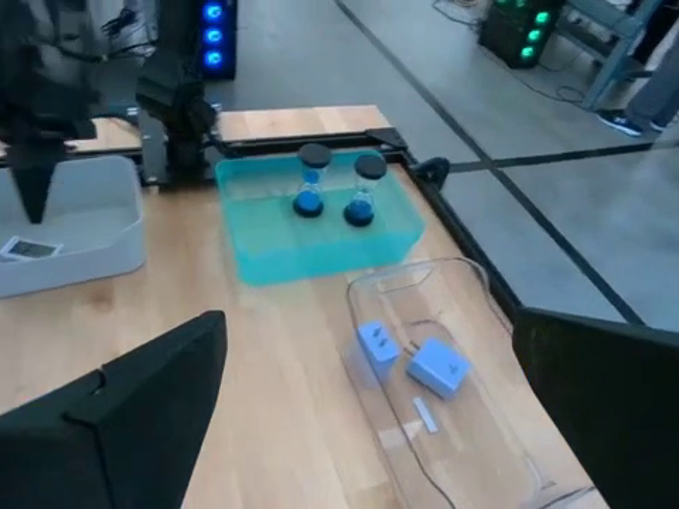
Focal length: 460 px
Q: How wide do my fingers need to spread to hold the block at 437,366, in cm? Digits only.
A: 5.6
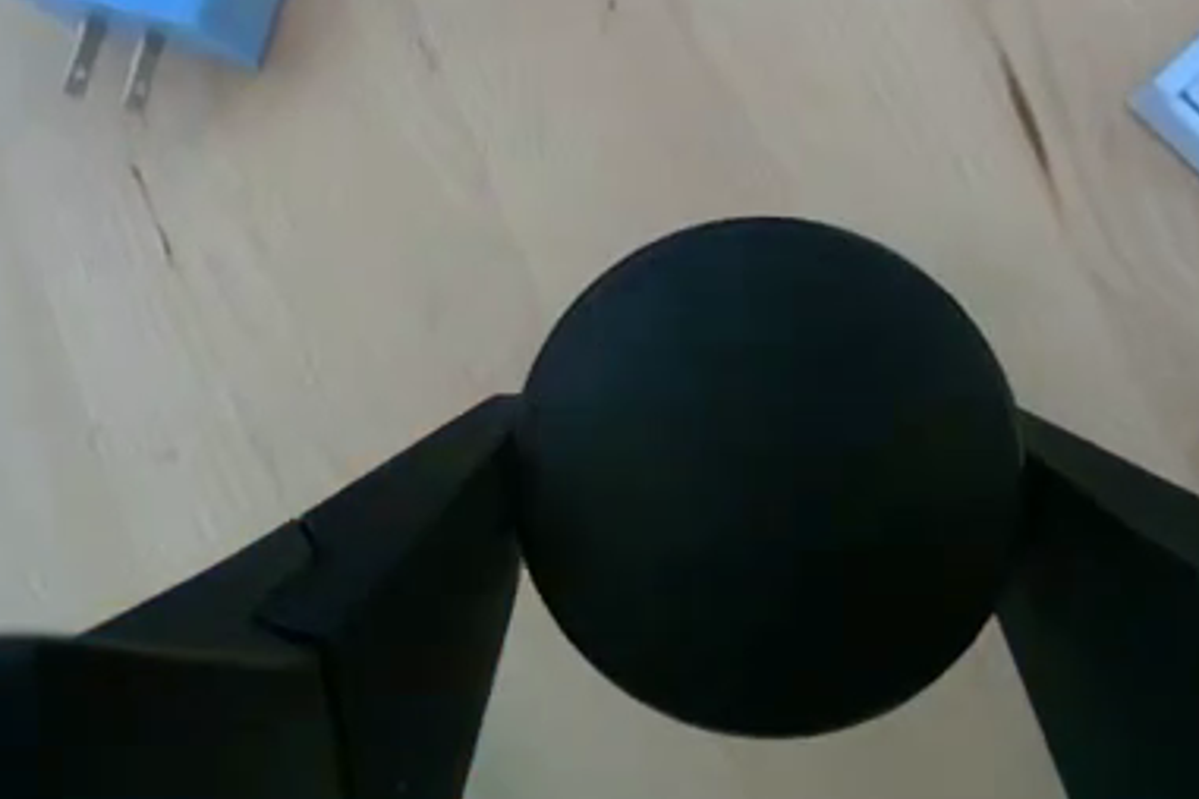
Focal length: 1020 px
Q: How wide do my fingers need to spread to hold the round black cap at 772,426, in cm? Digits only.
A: 4.4
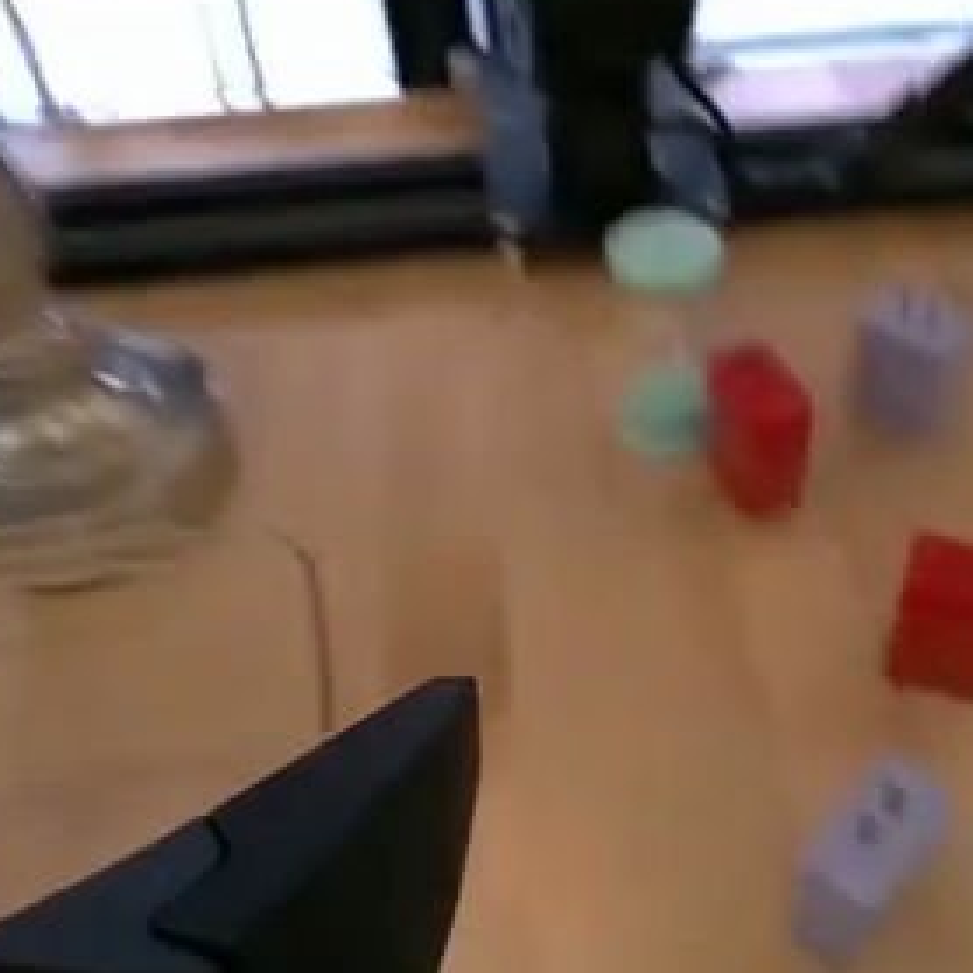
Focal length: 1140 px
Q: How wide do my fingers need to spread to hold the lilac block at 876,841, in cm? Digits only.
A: 2.7
